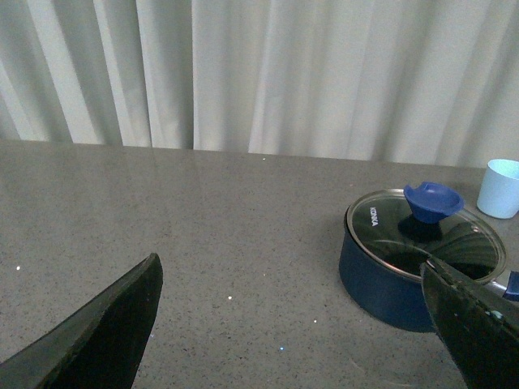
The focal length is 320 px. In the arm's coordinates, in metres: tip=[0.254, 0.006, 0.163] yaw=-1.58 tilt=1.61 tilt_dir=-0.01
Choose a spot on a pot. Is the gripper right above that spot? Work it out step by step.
Pot: at (381, 279)
Spot straight below the gripper: below the image
Offset right in the image ≈ 0.124 m
Offset up in the image ≈ 0.178 m
Image right, in the arm's axes = (cos(yaw), sin(yaw)) = (cos(-1.58), sin(-1.58)) = (-0.009, -1.000)
Image up, in the arm's axes = (-sin(yaw), cos(yaw)) = (1.000, -0.009)
Move = offset right × image right + offset up × image up = 0.124 × (-0.009, -1.000) + 0.178 × (1.000, -0.009) = (0.177, -0.126) m
Target = tip + move = (0.254, 0.006) + (0.177, -0.126) = (0.431, -0.120) m
Distance to move = √(0.177² + (-0.126)²) = 0.217 m
Lined up (within 0.02 m)? 0.217 ≥ 0.02, so no
